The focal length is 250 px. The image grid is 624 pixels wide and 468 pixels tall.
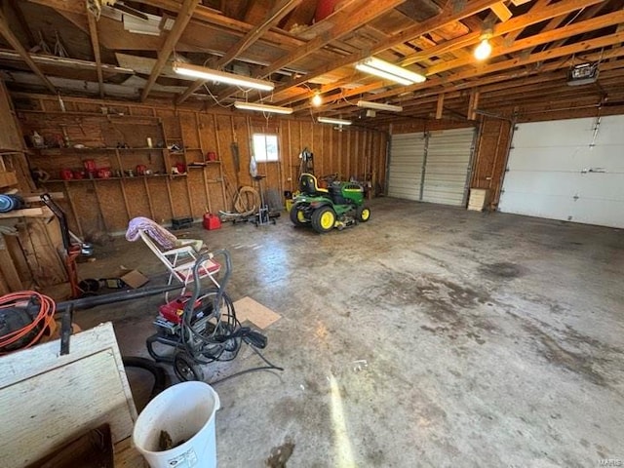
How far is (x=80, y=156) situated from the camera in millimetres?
4844

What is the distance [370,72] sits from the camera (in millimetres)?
3127

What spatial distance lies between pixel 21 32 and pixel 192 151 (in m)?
3.42

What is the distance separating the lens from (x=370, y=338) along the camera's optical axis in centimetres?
231

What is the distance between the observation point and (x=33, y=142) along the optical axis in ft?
14.1

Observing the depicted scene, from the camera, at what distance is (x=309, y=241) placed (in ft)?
16.4

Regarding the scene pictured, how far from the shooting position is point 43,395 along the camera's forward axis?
1115 mm

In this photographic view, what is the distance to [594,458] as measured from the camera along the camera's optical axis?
4.51ft

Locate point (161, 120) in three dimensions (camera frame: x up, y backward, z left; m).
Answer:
(2.47, -5.38, 3.27)

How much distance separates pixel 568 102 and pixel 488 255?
500 centimetres

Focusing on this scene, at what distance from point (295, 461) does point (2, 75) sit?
6.02 meters

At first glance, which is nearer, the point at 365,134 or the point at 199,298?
the point at 199,298

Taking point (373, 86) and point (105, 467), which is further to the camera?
point (373, 86)

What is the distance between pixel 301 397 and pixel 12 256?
348cm

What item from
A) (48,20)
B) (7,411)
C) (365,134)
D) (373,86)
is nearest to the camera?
(7,411)

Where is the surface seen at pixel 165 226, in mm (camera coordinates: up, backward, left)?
(172, -5840, 3461)

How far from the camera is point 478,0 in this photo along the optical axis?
1.94 meters

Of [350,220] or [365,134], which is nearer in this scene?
[350,220]

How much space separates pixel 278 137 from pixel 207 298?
6199mm

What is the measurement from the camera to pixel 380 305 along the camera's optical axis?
2826 millimetres

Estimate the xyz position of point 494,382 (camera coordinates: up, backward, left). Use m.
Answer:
(-1.11, -1.85, -1.37)

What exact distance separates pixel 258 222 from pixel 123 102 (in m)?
3.66

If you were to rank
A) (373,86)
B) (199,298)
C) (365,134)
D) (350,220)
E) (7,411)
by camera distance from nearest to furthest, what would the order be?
(7,411), (199,298), (373,86), (350,220), (365,134)
